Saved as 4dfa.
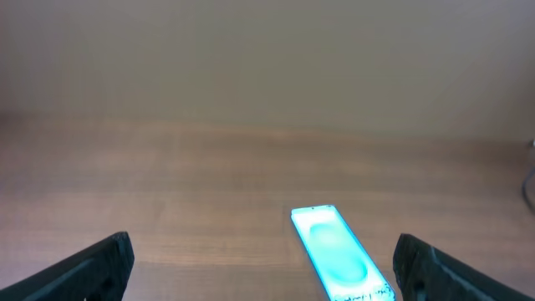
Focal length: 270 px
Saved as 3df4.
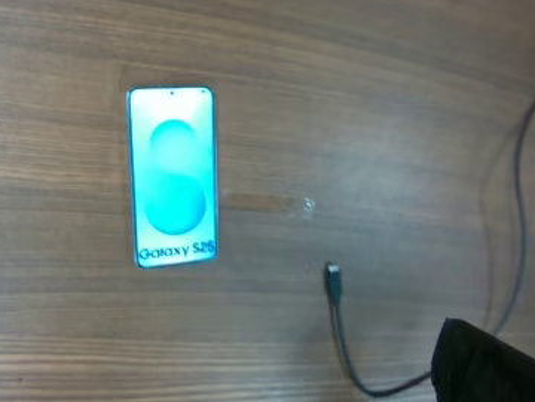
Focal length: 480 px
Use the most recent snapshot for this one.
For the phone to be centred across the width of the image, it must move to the right.
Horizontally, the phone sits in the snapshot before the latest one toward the right.
